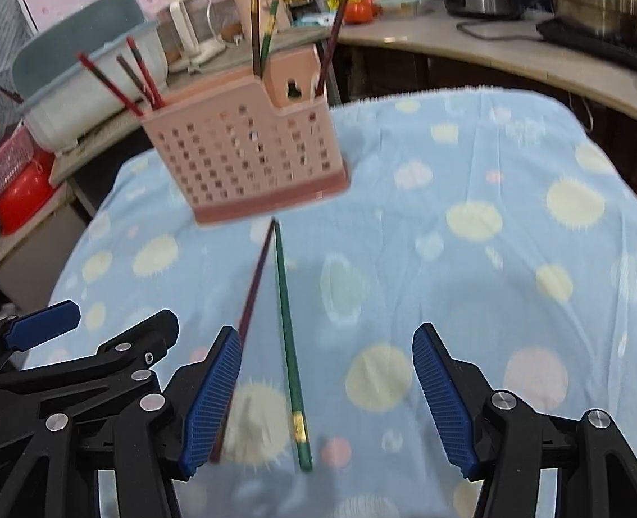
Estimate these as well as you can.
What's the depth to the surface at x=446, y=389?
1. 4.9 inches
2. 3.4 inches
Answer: 2
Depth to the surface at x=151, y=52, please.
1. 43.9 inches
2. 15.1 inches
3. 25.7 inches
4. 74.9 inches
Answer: 3
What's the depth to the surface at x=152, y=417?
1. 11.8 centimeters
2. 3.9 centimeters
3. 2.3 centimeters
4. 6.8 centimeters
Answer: 4
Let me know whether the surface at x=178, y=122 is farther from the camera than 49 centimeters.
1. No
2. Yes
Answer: 1
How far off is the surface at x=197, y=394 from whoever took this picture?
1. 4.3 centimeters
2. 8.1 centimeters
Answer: 2
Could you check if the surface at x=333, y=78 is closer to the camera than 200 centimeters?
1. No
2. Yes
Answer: 2
